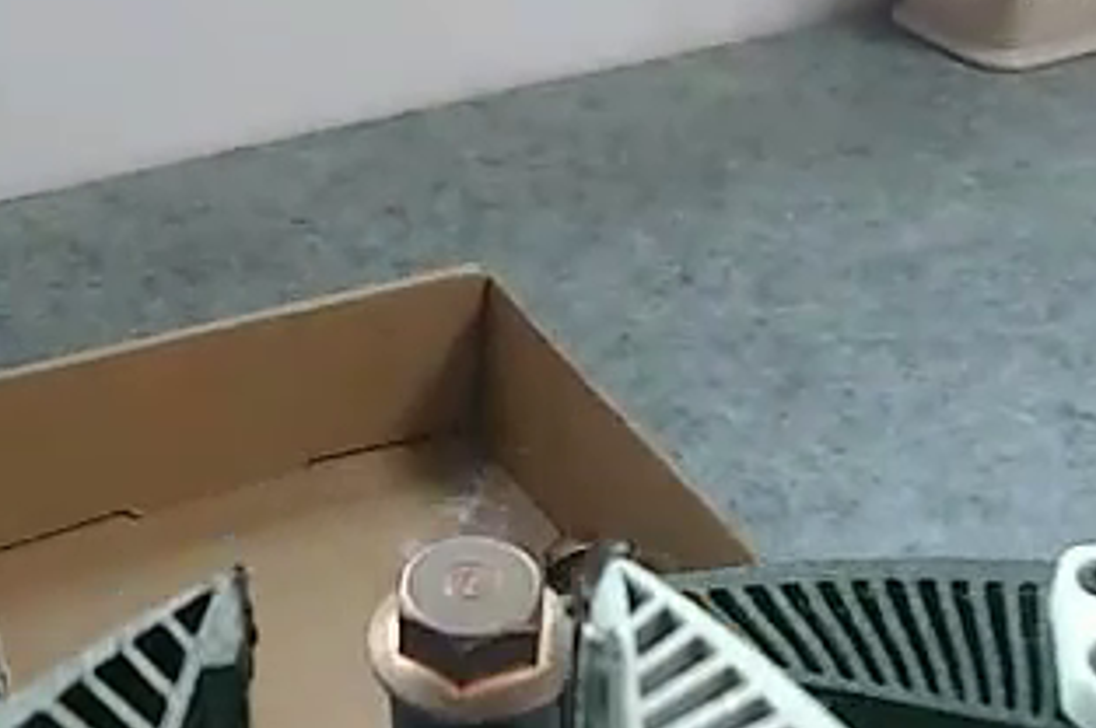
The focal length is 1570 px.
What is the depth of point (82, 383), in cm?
37.0
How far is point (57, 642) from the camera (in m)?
0.36
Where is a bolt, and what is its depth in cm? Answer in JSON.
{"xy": [467, 589], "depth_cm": 15.2}
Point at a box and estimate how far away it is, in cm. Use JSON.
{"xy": [295, 442], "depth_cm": 40.8}
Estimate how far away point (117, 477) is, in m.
0.39
